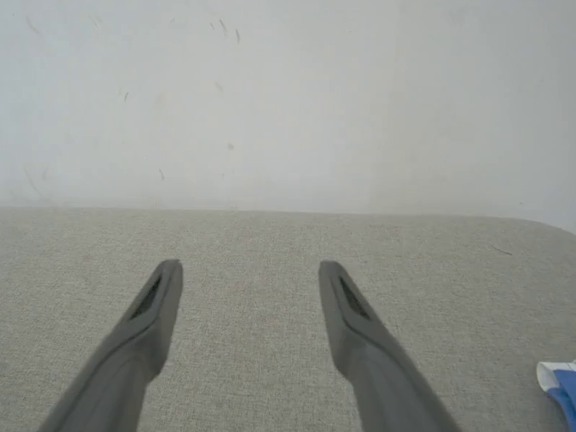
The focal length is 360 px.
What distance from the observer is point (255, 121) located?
0.53m

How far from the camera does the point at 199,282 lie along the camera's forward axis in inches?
12.23

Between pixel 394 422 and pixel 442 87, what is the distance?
49.9cm

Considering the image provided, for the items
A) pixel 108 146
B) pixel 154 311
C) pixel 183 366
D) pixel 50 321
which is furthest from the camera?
pixel 108 146

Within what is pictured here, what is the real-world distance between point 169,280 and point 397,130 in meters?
0.48

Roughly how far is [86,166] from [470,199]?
2.026 feet

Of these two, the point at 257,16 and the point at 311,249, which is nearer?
the point at 311,249

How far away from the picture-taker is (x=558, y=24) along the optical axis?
44.1 centimetres

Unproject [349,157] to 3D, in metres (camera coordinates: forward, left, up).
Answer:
(0.540, -0.088, 0.084)

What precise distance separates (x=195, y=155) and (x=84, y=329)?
0.36 meters

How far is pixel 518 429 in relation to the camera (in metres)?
0.20

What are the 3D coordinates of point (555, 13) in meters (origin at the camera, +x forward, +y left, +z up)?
(0.437, -0.298, 0.225)

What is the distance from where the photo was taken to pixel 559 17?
43.8 centimetres

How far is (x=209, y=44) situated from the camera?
0.49m

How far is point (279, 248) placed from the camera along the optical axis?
14.39 inches

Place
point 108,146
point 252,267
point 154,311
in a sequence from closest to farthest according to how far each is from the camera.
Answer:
point 154,311
point 252,267
point 108,146

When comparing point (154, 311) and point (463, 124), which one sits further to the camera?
point (463, 124)

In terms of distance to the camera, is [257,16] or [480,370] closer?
[480,370]

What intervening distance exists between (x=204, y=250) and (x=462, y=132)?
0.38 metres

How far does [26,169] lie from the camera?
61.3 centimetres

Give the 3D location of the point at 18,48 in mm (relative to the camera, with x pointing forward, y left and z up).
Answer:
(510, 399, 250)

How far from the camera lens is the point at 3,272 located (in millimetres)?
323

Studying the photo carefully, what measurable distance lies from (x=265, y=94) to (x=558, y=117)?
0.38m
